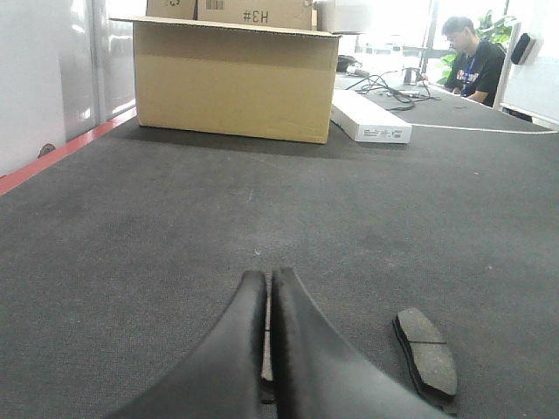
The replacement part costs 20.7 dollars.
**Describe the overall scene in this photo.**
A dark, flat work surface stretches away from the camera, with dark gripper fingers at the bottom edge and a small dark grey, block-like part lying to the right of them. Cardboard boxes, a white box and some black cables sit toward the back. A person in dark clothing is looking down in the background near bright windows.

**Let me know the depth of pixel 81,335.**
36.1 centimeters.

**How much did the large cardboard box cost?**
The photo can't tell us that.

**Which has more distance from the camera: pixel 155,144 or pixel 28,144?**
Pixel 155,144.

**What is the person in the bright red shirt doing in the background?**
The shirt is black, not red; they're looking down.

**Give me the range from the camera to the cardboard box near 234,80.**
97.5 centimeters.

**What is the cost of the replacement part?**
20.7 dollars

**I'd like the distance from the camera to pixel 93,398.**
30.4 centimeters.

